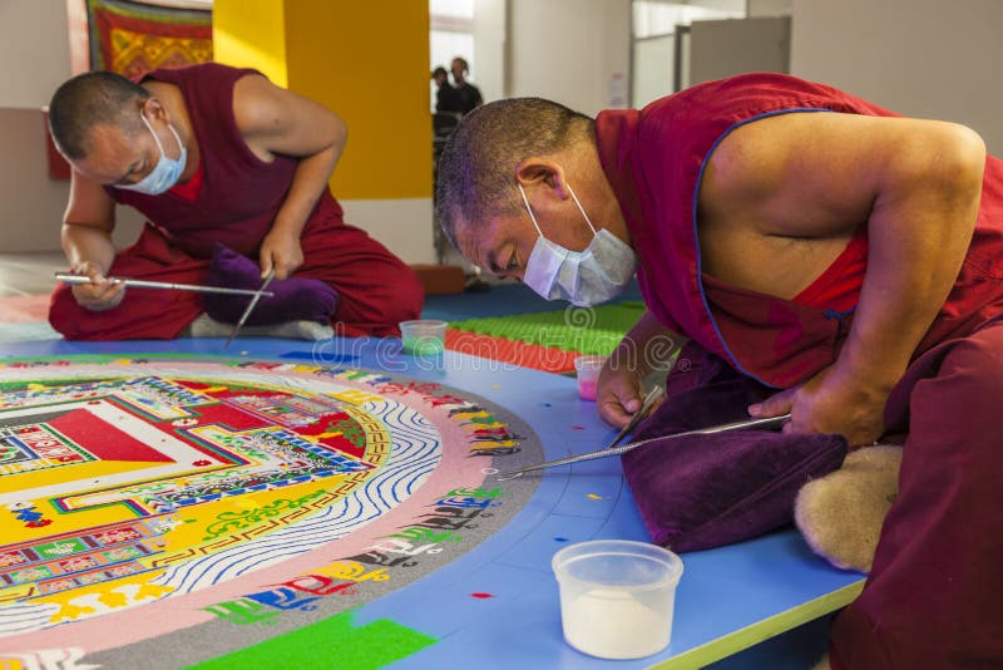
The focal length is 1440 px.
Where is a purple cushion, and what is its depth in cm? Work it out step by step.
Pixel: (720, 463)
Opposite edges: (624, 468), (845, 453)
Span in the image = sqrt((845 - 624)^2 + (468 - 453)^2) = 222 px
Real span: about 22.5 cm
Depth = focal length * real span / span in the image = 1440 * 22.5 / 222 = 145.9 cm
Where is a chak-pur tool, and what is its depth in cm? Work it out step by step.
Pixel: (636, 444)
Opposite edges: (498, 474), (789, 417)
Span in the image = sqrt((789 - 498)^2 + (474 - 417)^2) = 297 px
Real span: about 33.0 cm
Depth = focal length * real span / span in the image = 1440 * 33.0 / 297 = 160.0 cm
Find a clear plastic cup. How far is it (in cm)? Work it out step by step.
Pixel: (617, 596)
Opposite edges: (553, 558), (671, 630)
Span in the image = sqrt((671 - 553)^2 + (630 - 558)^2) = 138 px
Real span: about 12.1 cm
Depth = focal length * real span / span in the image = 1440 * 12.1 / 138 = 126.3 cm
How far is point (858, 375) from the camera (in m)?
1.492
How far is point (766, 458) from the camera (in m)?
1.445
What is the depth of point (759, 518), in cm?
146.5
